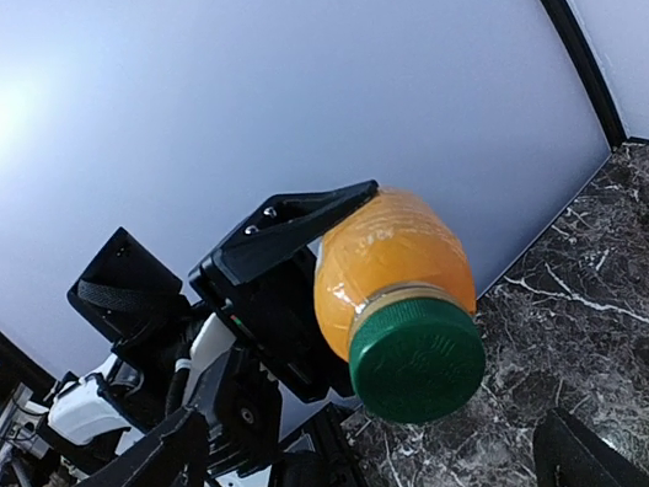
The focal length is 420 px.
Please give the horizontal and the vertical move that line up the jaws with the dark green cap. Right 0.012 meters, up 0.007 meters
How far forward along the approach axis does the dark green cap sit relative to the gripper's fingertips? About 0.023 meters
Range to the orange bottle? About 0.122 meters
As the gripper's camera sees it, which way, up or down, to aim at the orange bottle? Up
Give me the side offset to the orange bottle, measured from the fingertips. Right 0.007 meters
